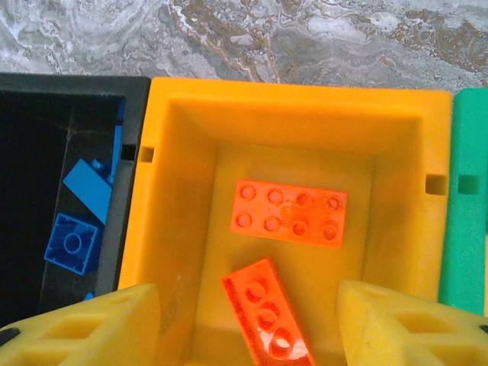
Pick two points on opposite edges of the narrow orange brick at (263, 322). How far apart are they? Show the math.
Actual span ≈ 3.0 cm
Endpoints: (243, 332), (292, 310)
Apparent span = √((292 − 243)² + (332 − 310)²) = 54 px
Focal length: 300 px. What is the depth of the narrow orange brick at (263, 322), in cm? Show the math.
Depth = focal length × actual span ÷ apparent span = 300 × 3.0 ÷ 54 = 16.7 cm
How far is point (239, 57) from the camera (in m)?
0.21
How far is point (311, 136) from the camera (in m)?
0.15
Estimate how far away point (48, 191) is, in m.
0.21
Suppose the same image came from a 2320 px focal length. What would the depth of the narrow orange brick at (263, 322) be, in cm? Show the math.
Depth = focal length × actual span ÷ apparent span = 2320 × 3.0 ÷ 54 = 128.9 cm
